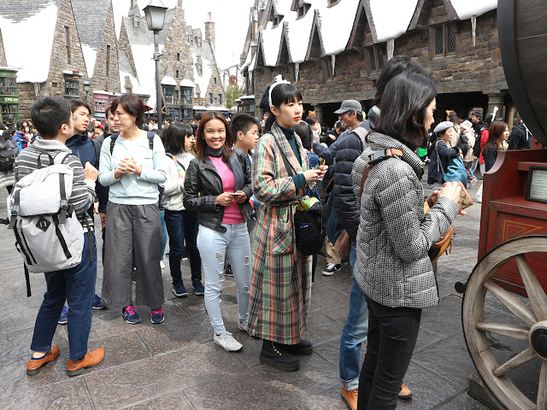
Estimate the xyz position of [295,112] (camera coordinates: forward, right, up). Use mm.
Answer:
(2771, 142, 604)

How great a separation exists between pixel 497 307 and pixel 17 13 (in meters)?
34.6

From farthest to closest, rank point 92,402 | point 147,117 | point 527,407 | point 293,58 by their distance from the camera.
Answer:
1. point 147,117
2. point 293,58
3. point 92,402
4. point 527,407

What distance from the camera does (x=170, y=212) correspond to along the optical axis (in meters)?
4.50

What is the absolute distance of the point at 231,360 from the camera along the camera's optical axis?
10.2ft

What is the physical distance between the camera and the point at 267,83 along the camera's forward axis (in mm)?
26844

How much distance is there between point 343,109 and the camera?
4359 millimetres

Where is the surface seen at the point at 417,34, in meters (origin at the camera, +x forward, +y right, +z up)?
(15.52, 5.25, 6.21)

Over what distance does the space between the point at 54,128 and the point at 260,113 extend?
2629cm

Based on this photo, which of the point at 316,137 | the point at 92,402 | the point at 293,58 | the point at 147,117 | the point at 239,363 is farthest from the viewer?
the point at 147,117

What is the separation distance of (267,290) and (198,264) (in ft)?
5.70

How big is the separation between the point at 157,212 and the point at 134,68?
44235 mm

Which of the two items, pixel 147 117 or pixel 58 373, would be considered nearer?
pixel 58 373

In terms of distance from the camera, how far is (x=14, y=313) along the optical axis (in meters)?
3.99

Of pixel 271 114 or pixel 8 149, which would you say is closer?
pixel 271 114

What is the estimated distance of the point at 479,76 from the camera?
13.4 m

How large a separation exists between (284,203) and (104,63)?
36567 mm

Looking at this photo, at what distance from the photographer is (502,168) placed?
235 cm

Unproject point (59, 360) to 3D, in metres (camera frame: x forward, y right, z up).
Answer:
(3.12, -1.57, -1.14)

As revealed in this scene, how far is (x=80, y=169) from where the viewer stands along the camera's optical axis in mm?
2777

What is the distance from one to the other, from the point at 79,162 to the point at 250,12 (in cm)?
4198

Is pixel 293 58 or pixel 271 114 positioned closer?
pixel 271 114

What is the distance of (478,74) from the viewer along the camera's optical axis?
44.0 ft
